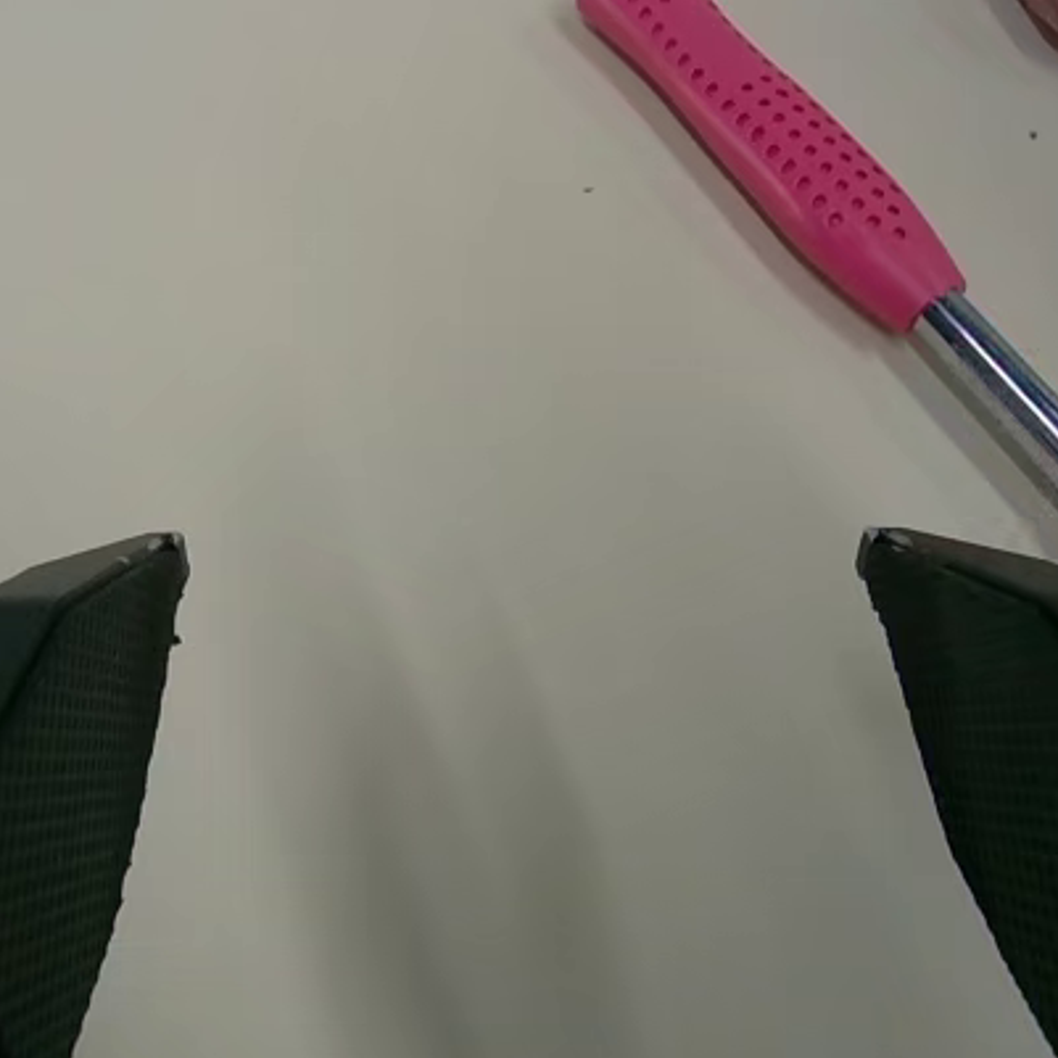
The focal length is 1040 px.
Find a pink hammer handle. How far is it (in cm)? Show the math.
Position in the image: (845, 212)
Opposite edges: (729, 170), (808, 96)
Span in the image = sqrt((808 - 729)**2 + (170 - 96)**2) = 108 px
Actual span ~ 2.1 cm
Depth = focal length * actual span / span in the image = 1040 * 2.1 / 108 = 20.2 cm
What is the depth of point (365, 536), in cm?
17.1
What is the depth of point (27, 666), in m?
0.067
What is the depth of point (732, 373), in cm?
18.3
